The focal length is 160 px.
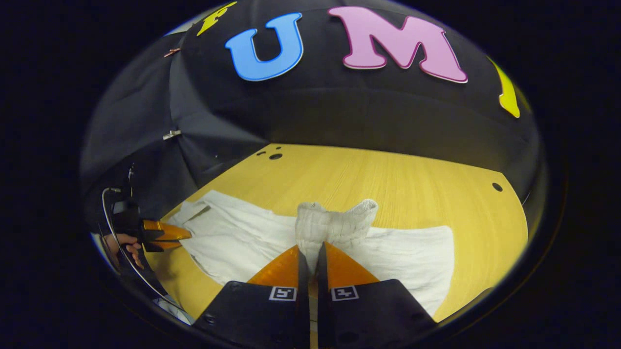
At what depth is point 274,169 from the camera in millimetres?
520

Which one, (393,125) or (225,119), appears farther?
(225,119)

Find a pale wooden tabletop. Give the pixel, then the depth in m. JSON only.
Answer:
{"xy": [388, 179], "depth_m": 0.378}

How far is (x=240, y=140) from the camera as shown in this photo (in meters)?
0.739

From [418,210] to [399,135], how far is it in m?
0.321

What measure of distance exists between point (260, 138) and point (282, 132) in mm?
152

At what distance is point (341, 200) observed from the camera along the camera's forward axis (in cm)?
33.3

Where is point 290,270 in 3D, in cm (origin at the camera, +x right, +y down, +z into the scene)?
(-1.3, 7.2, 8.5)

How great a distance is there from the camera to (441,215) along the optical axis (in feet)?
0.736

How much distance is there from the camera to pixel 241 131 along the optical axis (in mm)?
709

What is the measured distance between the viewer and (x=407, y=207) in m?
0.273

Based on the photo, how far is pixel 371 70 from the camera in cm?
32.7

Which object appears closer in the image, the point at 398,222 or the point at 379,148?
the point at 398,222

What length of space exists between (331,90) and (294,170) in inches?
12.49

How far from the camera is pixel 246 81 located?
0.478 m

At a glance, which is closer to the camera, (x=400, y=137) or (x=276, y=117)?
(x=400, y=137)

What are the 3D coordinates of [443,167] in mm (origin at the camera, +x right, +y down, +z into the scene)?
(454, -30, 389)

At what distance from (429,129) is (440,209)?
1.030ft
